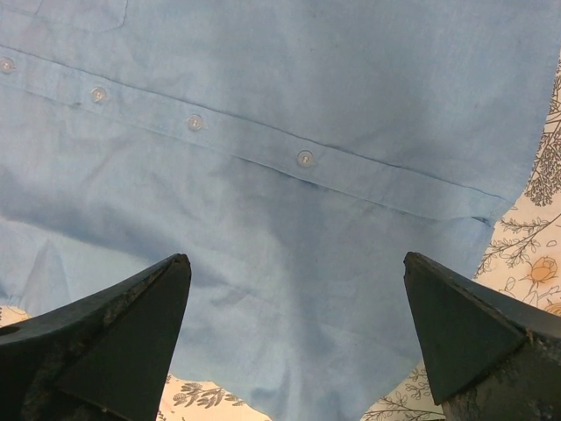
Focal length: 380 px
Which has the larger distance to the camera, the spot at (x=428, y=367) or the spot at (x=195, y=243)?
A. the spot at (x=428, y=367) B. the spot at (x=195, y=243)
Answer:
B
The spot at (x=412, y=345) vs the spot at (x=417, y=264): is the first one nearer the camera?
A. Yes B. No
Answer:
B
What's the z-distance of the spot at (x=38, y=221) from the camera?
A. 13 in B. 28 in
Answer:
A
Tell me the distance from the viewpoint to the spot at (x=134, y=52).
A. 6 in B. 22 in C. 42 in D. 12 in
Answer:
D
Work out how far the spot at (x=38, y=221) is from the spot at (x=195, y=243).
A. 15 in B. 6 in C. 9 in
Answer:
B
If you stretched a string from the spot at (x=134, y=52) straight to the spot at (x=428, y=367), how long would it be?
A. 12 in B. 21 in
Answer:
A
How far would I have to move to get from the spot at (x=417, y=264) to the spot at (x=334, y=371) in a straight line?
A. 11 in B. 8 in
Answer:
B
For this image, determine the depth of the spot at (x=334, y=371).
A. 18 in B. 27 in C. 11 in
Answer:
C
